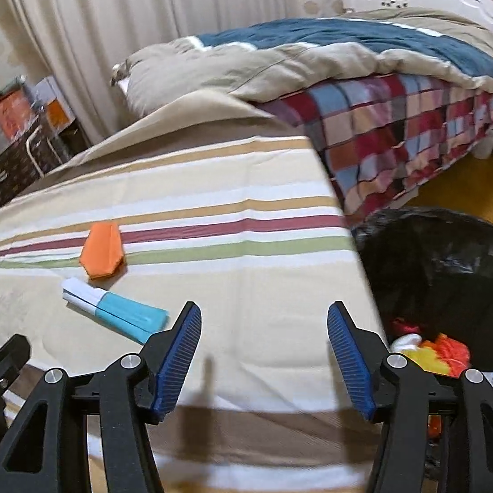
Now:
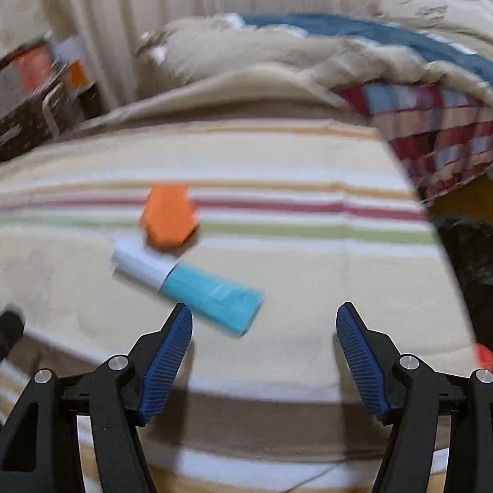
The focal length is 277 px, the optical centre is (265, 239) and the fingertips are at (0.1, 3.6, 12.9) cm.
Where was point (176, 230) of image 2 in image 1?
[106, 262]
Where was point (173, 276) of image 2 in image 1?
[102, 303]
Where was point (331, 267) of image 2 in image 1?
[229, 284]
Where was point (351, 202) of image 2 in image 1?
[259, 217]
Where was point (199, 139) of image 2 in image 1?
[136, 174]
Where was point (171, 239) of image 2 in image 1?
[101, 271]
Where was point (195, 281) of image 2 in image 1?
[117, 306]
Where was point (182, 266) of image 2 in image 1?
[110, 294]
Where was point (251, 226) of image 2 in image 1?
[166, 252]
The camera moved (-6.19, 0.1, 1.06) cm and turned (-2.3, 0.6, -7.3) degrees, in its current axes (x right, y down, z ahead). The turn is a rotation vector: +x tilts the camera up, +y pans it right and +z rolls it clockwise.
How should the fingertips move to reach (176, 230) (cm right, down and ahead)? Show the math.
Same point in image 1: (106, 262)
Lens distortion: too large to triangulate
Depth ~ 15.4 cm
Right of the camera ~ -5.1 cm
Down from the camera ~ -0.5 cm
Offset = (right, down, depth) - fingertips = (-5.1, -0.5, 15.4) - (0.1, 3.6, 12.9) = (-5.2, -4.1, 2.5) cm
Would the fingertips close on that exact spot? no
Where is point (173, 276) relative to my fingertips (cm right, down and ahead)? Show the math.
Same point in image 1: (102, 303)
Lens distortion: too large to triangulate
Depth ~ 14.0 cm
Right of the camera ~ -4.9 cm
Down from the camera ~ 2.0 cm
Offset = (right, down, depth) - fingertips = (-4.9, 2.0, 14.0) - (0.1, 3.6, 12.9) = (-5.0, -1.6, 1.1) cm
Would the fingertips close on that exact spot? maybe
